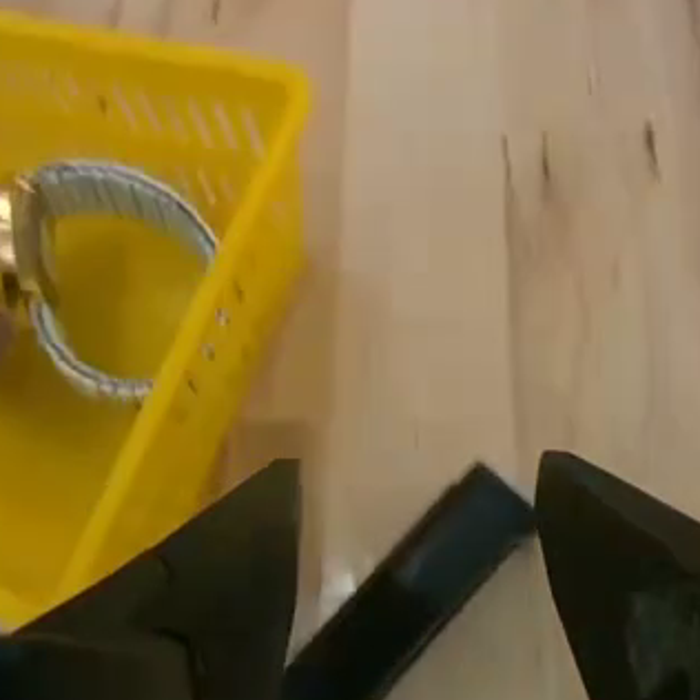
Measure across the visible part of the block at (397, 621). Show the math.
True size ≈ 1.8 cm
Opposite edges: (357, 588), (427, 647)
Size in the image = √((427 - 357)² + (647 - 588)²) = 92 px
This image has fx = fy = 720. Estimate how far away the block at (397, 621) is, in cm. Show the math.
Distance = focal length · true size / size in the image = 720 · 1.8 / 92 = 14.1 cm
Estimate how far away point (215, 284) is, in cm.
12.8
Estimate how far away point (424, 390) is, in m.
0.174
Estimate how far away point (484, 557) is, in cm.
14.8
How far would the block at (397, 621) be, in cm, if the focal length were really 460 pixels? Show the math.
Distance = focal length · true size / size in the image = 460 · 1.8 / 92 = 9.0 cm
